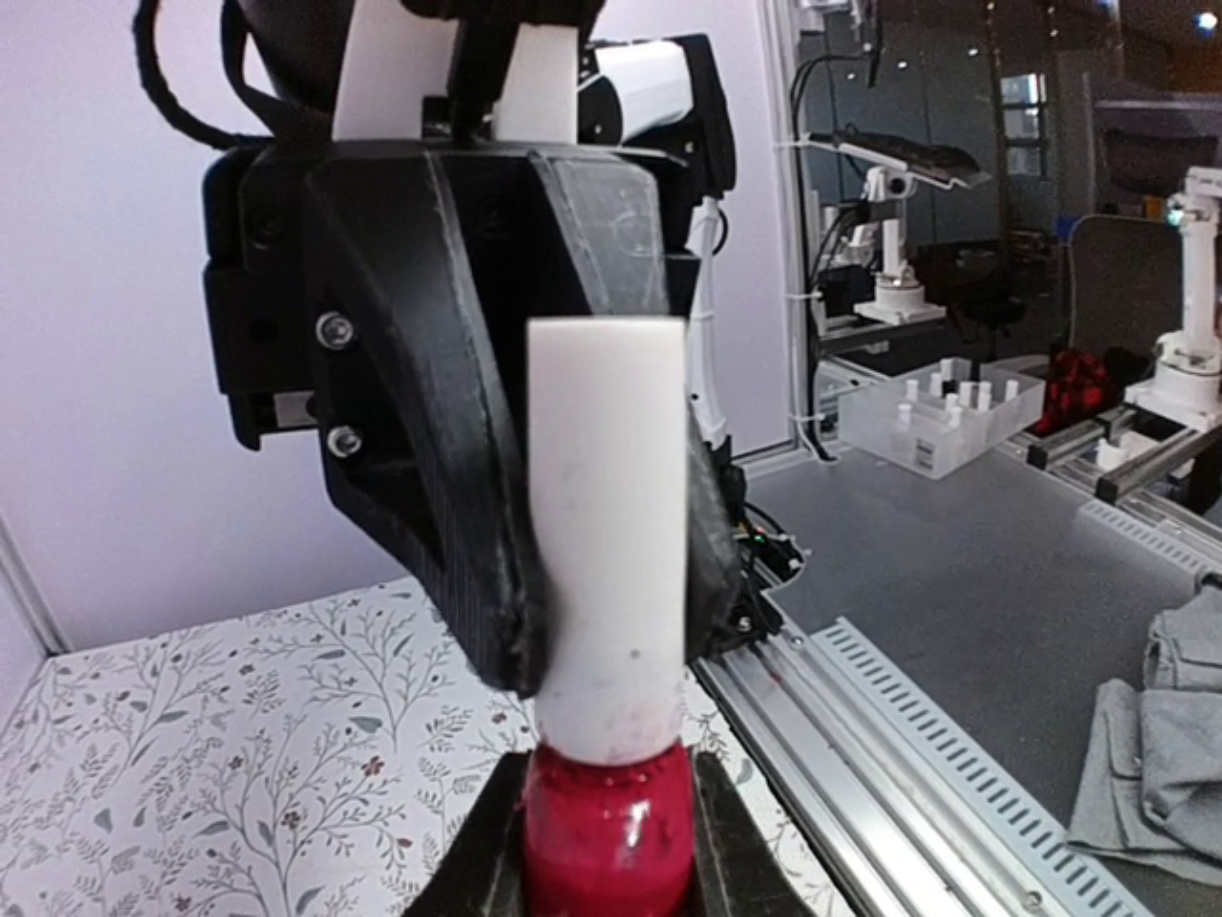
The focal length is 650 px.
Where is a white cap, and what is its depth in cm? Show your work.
Position in the image: (608, 386)
Opposite edges: (539, 541), (686, 541)
Span in the image = 686 − 539 = 147 px
Actual span ≈ 1.4 cm
Distance = focal length × actual span / span in the image = 650 × 1.4 / 147 = 6.2 cm
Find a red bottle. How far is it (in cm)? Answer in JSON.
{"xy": [608, 830], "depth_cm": 6.1}
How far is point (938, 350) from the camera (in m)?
1.280
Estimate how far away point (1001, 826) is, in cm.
29.7
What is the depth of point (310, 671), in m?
0.533
